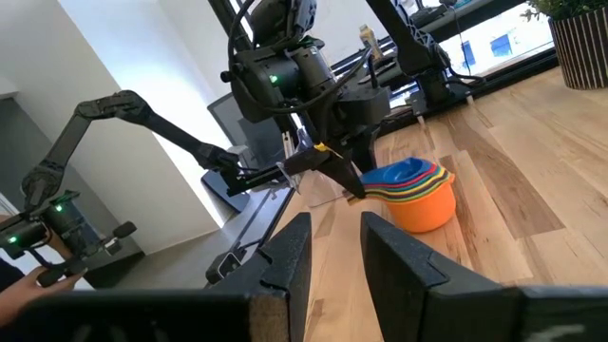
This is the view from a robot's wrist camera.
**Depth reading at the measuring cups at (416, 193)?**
About 34.4cm from the camera.

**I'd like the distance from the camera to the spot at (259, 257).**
The camera is 7.0cm from the spot at (259, 257).

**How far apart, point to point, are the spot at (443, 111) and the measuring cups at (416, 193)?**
Around 43.4cm.

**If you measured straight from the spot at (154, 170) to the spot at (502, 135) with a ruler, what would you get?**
Best guess: 322.1cm.

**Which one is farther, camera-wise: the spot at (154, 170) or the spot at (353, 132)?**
The spot at (154, 170) is deeper.

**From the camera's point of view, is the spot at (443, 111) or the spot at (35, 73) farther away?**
The spot at (35, 73) lies farther out.

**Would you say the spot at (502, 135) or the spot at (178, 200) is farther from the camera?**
The farther one is the spot at (178, 200).

